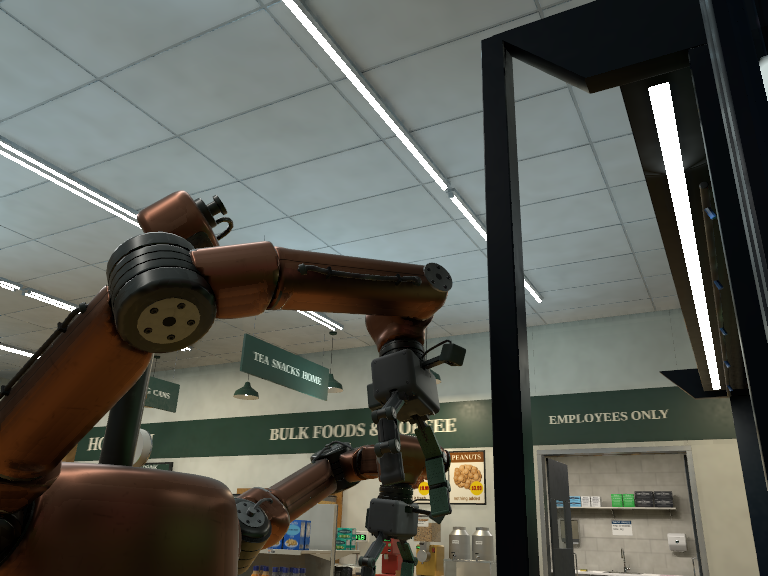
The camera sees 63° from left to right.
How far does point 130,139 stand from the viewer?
4.151m

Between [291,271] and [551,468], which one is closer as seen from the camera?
[291,271]

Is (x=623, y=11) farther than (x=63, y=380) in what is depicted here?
Yes

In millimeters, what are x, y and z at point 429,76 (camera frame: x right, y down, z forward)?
(253, -1174, 3491)

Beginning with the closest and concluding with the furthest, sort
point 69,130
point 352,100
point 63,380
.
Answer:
point 63,380 → point 352,100 → point 69,130

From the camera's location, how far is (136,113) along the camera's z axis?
3888mm

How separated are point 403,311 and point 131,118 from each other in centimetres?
366.5

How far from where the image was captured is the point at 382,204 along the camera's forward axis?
4.853 m

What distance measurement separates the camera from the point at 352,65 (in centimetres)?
339.2

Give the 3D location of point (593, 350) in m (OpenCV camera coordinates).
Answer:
(2.343, 0.699, 7.032)

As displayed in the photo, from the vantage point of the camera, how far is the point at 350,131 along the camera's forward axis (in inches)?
157.08

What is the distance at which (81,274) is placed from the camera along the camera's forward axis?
21.031 ft

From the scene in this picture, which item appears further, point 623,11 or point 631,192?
point 631,192

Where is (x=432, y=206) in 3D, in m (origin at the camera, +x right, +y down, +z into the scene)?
(0.375, -0.629, 4.856)

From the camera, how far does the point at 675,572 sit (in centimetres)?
949.9

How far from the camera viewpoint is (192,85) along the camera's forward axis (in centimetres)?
362.8

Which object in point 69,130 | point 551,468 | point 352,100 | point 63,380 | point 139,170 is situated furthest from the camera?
point 551,468

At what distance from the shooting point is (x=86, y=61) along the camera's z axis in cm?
346.7

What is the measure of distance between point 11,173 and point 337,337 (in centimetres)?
439.6

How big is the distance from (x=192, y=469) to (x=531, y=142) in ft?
24.003

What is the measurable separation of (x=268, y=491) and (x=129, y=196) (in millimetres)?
4173

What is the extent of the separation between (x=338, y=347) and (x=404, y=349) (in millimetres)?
7836

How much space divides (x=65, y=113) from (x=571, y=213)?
3.612 metres
